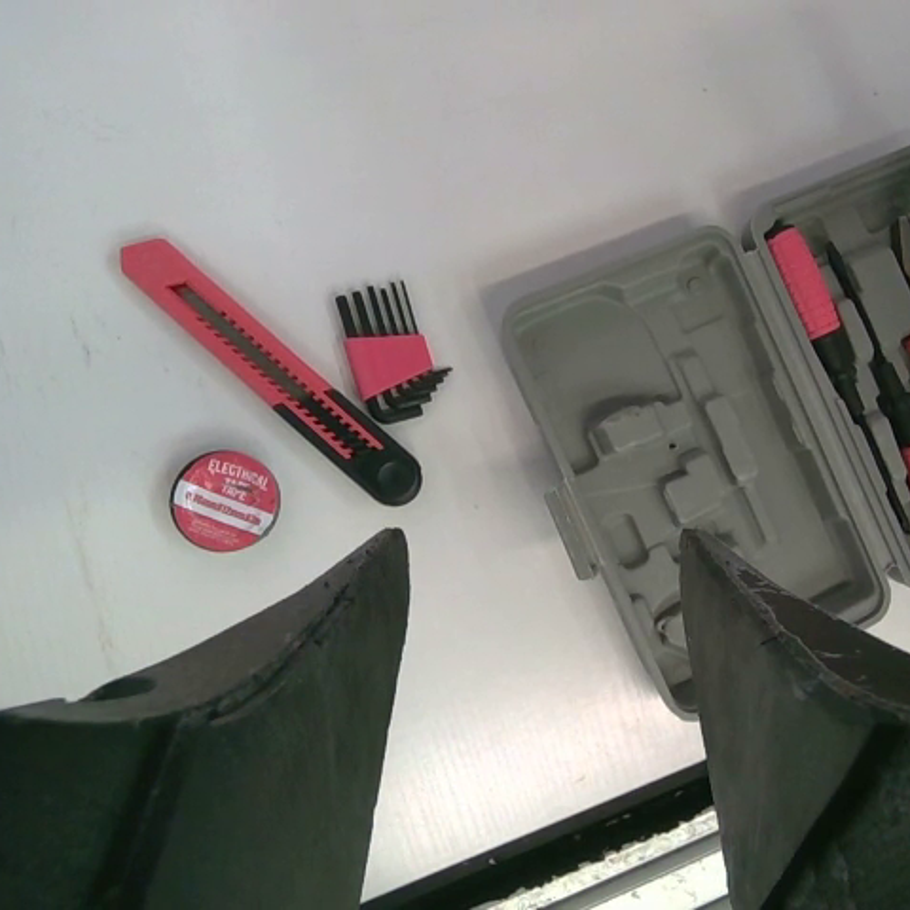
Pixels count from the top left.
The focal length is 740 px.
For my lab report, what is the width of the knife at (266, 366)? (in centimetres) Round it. 2 centimetres
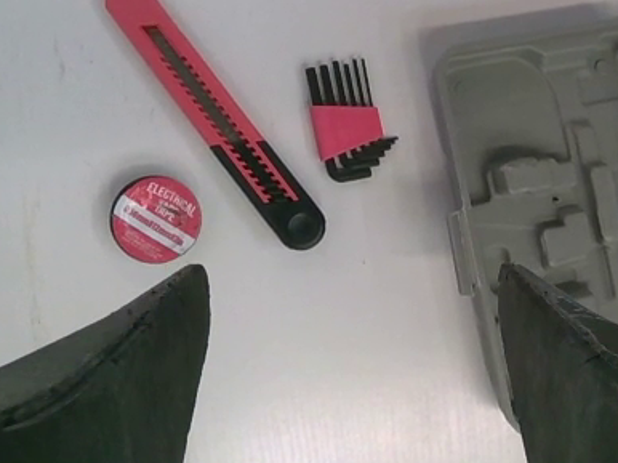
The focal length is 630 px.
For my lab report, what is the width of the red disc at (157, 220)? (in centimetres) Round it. 4 centimetres
